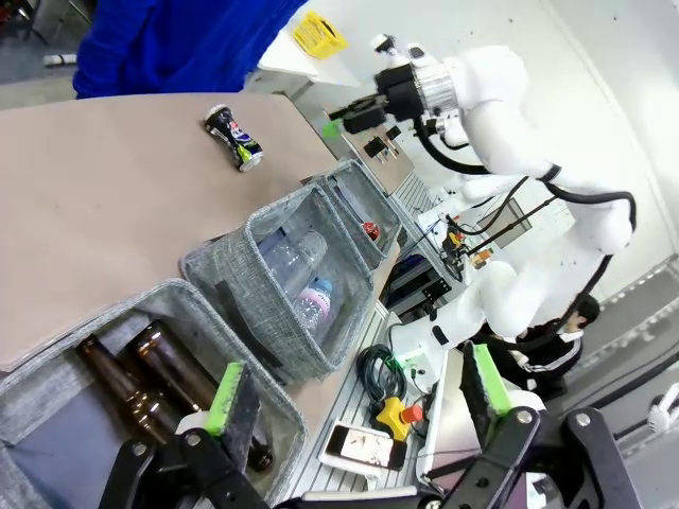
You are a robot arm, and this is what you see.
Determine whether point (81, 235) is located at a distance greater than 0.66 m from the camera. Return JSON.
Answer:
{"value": false}
